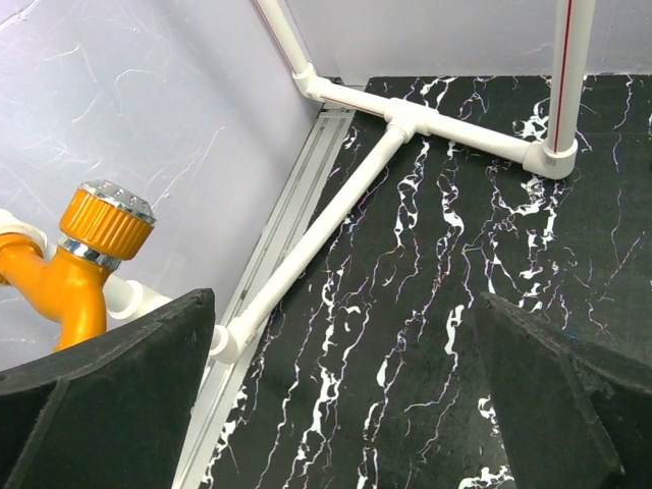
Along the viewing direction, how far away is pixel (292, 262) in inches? 20.3 inches
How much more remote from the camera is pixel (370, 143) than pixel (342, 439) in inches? 7.0 inches
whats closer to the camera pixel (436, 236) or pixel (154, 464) pixel (154, 464)
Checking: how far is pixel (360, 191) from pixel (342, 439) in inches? 11.0 inches
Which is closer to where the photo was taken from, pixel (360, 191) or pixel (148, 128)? pixel (148, 128)
